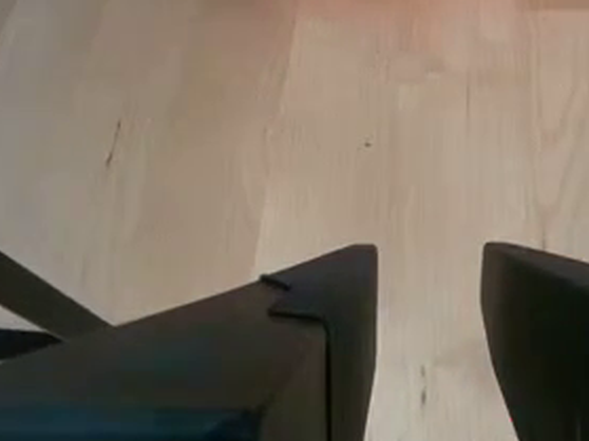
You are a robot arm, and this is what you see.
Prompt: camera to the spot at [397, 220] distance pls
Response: around 248 millimetres

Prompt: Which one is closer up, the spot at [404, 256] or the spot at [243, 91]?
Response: the spot at [404, 256]

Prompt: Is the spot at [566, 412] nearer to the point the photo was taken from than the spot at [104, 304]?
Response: yes

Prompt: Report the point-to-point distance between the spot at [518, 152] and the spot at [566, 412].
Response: around 198 millimetres

